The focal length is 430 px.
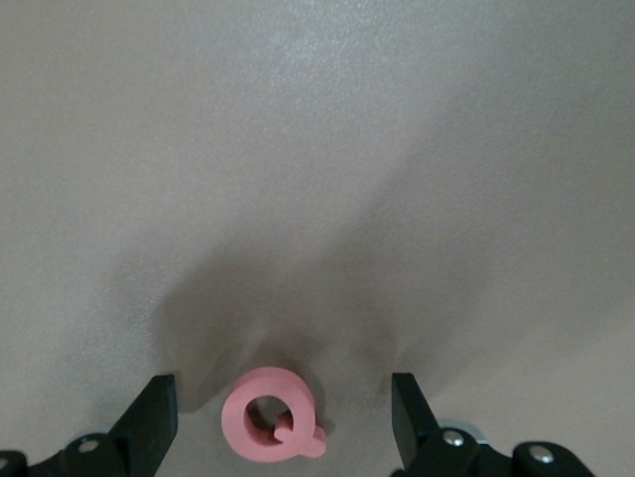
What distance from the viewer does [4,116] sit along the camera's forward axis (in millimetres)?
140

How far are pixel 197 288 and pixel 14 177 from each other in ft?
0.239

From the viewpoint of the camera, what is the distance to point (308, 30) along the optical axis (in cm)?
13.7

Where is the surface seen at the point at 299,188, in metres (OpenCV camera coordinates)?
(-0.006, -0.017, 0.145)

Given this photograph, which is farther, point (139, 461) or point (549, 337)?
point (549, 337)

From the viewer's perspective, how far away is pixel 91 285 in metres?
0.149

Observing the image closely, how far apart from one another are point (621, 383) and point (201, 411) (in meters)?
0.153

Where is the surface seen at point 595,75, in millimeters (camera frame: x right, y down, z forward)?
(92, -54, 140)

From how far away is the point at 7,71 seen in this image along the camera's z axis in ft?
0.453

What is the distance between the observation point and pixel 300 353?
0.502 feet

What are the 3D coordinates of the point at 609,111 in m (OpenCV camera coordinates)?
(0.097, -0.042, 0.142)

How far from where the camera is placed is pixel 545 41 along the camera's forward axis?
0.454 ft

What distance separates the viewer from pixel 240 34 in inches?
5.40

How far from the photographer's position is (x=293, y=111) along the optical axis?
14.1 centimetres

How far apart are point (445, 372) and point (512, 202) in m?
0.065

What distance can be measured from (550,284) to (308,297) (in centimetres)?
8.5

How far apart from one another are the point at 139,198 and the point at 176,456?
0.317 ft

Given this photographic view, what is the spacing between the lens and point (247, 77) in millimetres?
139

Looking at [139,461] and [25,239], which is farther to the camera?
[25,239]

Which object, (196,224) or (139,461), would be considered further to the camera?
(196,224)

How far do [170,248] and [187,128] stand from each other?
0.136ft
